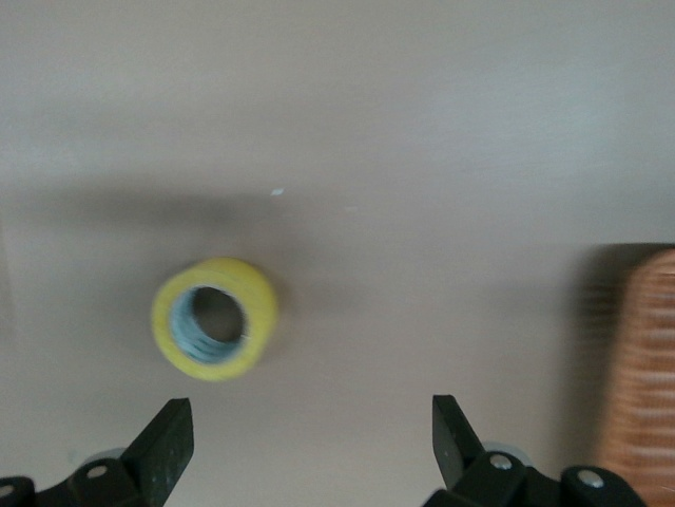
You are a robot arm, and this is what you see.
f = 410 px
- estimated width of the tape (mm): 112
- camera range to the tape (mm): 373
